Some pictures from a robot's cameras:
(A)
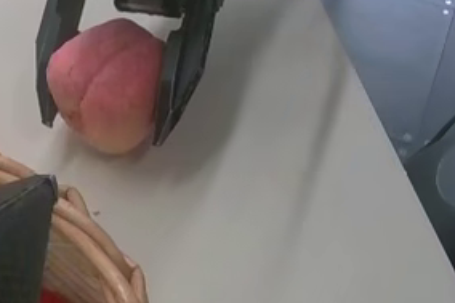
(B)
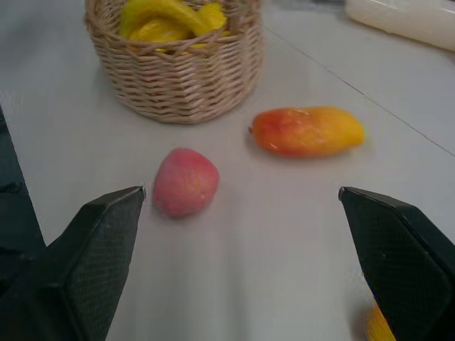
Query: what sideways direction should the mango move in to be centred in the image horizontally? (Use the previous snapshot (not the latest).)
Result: right
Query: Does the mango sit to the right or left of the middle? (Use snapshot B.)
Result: right
